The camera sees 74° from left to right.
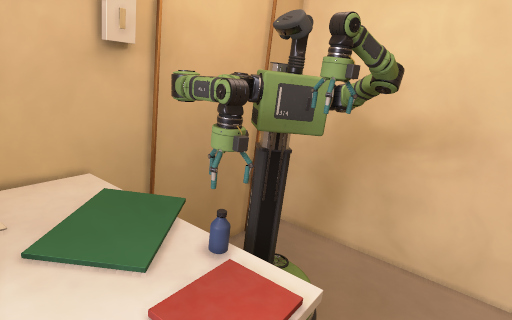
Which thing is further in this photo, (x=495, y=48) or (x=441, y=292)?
(x=441, y=292)

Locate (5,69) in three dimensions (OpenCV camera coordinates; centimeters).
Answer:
(-80.4, -29.1, 108.2)

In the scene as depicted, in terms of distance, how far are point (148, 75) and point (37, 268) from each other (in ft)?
3.21

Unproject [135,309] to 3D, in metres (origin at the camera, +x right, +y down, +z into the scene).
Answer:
(-0.249, 0.309, 0.697)

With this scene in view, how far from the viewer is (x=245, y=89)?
0.79 meters

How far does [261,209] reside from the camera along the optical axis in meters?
1.60

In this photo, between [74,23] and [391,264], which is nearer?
[74,23]

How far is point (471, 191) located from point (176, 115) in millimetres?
1780

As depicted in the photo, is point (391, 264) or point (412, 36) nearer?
point (412, 36)

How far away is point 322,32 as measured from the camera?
7.864 ft

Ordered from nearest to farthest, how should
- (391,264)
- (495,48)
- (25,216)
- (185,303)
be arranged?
(185,303), (25,216), (495,48), (391,264)

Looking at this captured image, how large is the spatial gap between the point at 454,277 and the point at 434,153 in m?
0.81

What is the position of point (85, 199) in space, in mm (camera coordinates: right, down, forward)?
(-583, 135, 1153)

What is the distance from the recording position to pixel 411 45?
208.8 centimetres

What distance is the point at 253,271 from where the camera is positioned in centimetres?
84.4

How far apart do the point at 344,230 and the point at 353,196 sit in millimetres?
282

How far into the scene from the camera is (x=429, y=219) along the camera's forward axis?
7.177ft

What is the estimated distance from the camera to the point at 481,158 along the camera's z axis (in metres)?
1.97

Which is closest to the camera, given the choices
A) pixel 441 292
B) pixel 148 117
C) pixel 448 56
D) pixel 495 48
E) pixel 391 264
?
pixel 148 117

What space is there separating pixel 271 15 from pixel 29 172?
162.8 cm

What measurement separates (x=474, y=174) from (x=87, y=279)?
209.8 cm

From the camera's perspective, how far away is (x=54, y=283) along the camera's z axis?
74.1 centimetres

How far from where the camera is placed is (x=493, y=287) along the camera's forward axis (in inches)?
80.38
